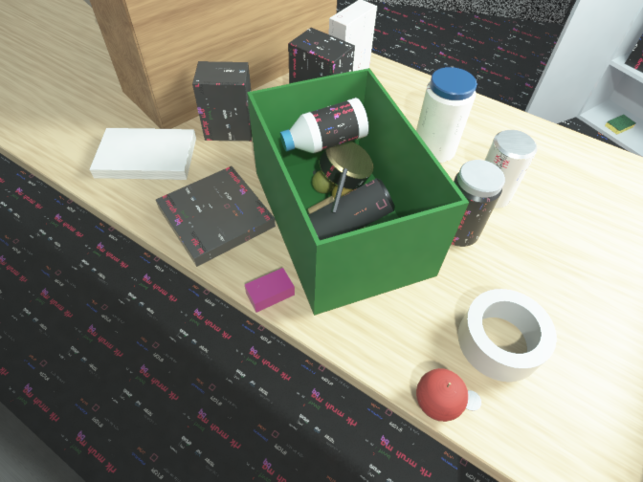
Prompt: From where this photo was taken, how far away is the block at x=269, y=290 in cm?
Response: 66.1 cm.

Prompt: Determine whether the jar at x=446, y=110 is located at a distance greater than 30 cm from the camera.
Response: Yep.

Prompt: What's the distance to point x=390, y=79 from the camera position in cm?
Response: 101.2 cm.

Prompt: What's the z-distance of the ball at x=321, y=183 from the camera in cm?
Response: 77.5 cm.

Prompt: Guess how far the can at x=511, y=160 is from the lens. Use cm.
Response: 70.8 cm.

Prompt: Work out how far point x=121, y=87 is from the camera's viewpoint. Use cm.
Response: 94.8 cm.

